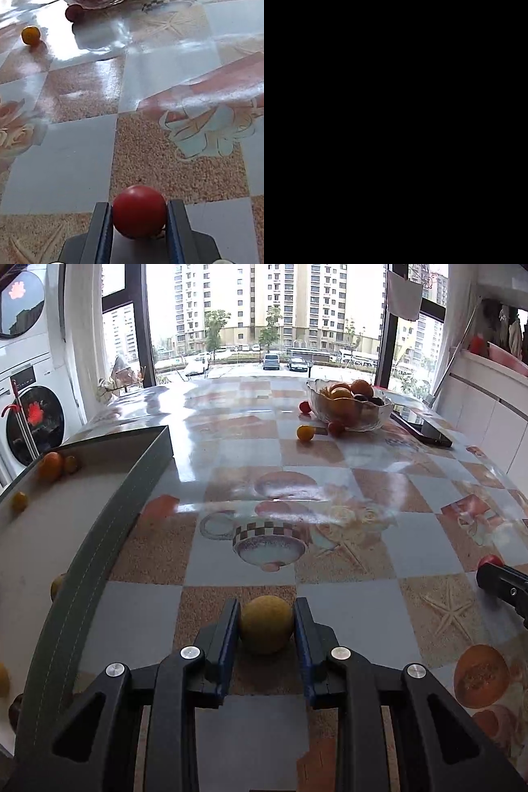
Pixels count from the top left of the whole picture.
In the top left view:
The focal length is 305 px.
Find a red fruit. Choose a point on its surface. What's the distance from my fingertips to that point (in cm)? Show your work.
Where the fingertips would meet: pixel (139, 220), depth ≈ 12.9 cm
Red fruit: pixel (139, 211), depth ≈ 11.3 cm
Ahead = object depth - fingertip depth = 11.3 - 12.9 = -1.6 cm
Right of the fingertips ≈ 0.0 cm
Down from the fingertips ≈ -0.8 cm
Distance = √(ahead² + right² + down²) = √((-1.6)² + 0.0² + (-0.8)²) = 1.8 cm
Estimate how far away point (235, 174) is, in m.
0.14
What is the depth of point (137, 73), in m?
0.20
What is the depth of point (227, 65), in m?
0.19
